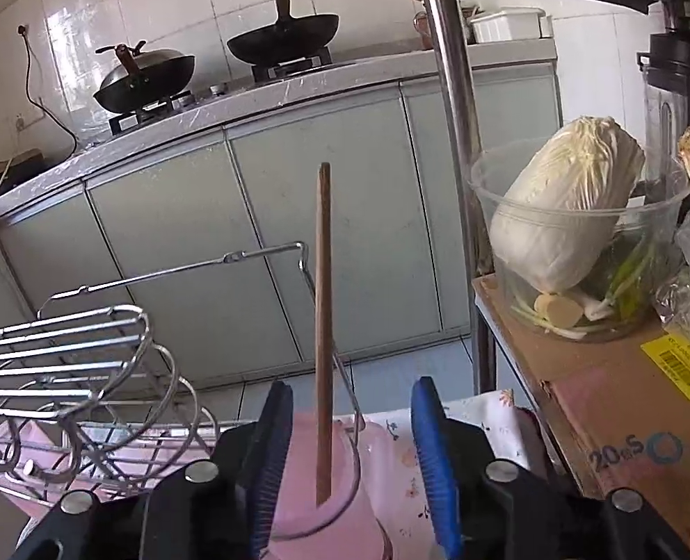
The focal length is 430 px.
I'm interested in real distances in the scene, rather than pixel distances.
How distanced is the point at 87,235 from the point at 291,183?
1.851 ft

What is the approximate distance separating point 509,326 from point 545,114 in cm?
70.2

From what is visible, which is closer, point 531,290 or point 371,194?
point 531,290

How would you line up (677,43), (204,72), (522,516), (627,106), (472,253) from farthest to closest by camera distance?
(204,72)
(627,106)
(472,253)
(677,43)
(522,516)

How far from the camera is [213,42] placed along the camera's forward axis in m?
1.260

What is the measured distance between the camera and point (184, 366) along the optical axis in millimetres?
1190

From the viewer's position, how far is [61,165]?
2.862 feet

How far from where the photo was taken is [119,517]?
0.067 m

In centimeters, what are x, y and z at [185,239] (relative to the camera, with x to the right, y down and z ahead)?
(-39.2, -10.0, 99.8)

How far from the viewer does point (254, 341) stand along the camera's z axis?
3.789ft

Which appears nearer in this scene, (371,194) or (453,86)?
(453,86)

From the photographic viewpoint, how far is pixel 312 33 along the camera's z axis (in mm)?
972

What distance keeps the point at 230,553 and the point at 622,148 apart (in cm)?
46.8

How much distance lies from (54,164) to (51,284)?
666 millimetres

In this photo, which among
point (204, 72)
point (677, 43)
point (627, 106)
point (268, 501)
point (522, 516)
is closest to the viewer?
point (522, 516)

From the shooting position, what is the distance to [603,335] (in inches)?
14.33

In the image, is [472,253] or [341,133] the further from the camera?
[341,133]

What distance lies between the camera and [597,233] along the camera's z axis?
0.347m

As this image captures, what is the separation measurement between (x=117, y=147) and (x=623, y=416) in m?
1.047

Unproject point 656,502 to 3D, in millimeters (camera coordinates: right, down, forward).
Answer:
(215, 155, 208)

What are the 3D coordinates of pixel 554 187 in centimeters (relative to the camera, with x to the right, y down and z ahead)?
(19.4, -8.7, 35.9)

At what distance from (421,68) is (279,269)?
0.582 meters

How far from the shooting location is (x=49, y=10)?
1.098m
